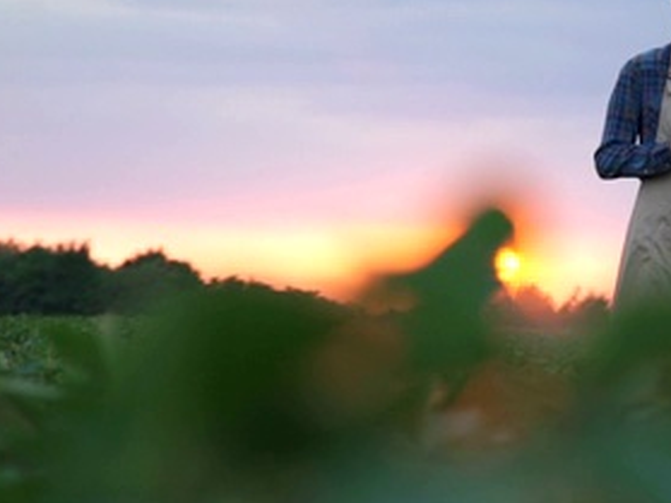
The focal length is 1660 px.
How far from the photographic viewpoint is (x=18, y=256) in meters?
33.6

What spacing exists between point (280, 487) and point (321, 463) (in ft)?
0.08

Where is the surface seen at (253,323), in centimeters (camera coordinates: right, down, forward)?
(-3, 3, 72)

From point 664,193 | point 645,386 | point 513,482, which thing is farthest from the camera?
point 664,193

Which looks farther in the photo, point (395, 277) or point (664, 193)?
point (664, 193)

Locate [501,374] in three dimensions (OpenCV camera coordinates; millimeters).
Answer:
(84, 62, 836)

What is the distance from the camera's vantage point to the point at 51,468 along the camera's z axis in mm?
723

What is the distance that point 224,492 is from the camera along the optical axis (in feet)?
2.55

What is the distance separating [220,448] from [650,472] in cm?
21

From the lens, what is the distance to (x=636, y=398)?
2.60 feet

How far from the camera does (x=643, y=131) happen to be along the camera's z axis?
10512 millimetres

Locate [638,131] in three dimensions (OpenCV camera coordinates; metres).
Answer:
(1.95, -0.77, 10.56)

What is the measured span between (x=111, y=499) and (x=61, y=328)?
75 cm

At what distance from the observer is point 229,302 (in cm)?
71

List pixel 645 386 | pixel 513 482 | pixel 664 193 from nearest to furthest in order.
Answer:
pixel 513 482, pixel 645 386, pixel 664 193

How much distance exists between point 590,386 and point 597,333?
0.04 metres

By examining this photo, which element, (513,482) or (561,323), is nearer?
(513,482)

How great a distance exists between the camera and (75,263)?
3303cm

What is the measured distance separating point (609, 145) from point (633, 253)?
2.32 feet

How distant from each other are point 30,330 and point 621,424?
12.7m

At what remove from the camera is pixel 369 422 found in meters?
0.78

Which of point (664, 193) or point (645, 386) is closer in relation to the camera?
point (645, 386)

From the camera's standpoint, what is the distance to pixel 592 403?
0.76 m
